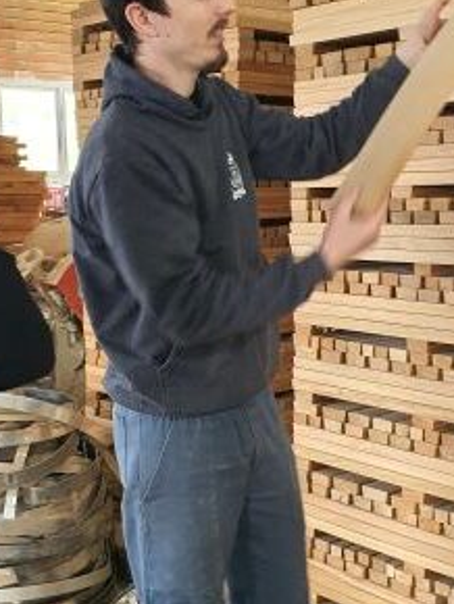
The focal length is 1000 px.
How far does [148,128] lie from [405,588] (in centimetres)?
192

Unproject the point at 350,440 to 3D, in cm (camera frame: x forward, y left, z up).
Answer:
(367, -46, -51)

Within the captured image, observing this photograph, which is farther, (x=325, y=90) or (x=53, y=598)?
(x=53, y=598)

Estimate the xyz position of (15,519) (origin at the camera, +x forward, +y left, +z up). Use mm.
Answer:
(4636, 971, -1004)

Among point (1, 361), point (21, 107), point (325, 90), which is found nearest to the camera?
point (1, 361)

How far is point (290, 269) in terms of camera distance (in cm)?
240

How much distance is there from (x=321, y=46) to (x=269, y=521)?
185cm

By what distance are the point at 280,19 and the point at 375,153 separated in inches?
91.3

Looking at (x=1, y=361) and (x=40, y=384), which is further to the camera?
(x=40, y=384)

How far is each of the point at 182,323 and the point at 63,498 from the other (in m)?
2.51

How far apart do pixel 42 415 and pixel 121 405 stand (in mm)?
1965

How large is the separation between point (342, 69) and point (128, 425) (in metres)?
1.55

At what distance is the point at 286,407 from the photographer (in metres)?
4.59

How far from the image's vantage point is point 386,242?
344 centimetres

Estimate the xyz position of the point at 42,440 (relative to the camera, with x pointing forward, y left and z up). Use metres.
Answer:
(4.84, 0.88, -0.67)

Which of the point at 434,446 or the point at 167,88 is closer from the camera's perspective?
the point at 167,88

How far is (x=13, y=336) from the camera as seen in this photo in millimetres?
1785

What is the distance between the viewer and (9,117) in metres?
13.7

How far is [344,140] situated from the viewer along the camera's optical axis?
3.08 m

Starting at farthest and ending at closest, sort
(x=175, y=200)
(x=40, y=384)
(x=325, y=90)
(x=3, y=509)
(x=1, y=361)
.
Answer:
1. (x=40, y=384)
2. (x=3, y=509)
3. (x=325, y=90)
4. (x=175, y=200)
5. (x=1, y=361)

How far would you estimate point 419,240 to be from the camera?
3345mm

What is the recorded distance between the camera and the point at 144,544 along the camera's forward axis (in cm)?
277

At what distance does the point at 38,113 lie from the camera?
14.0m
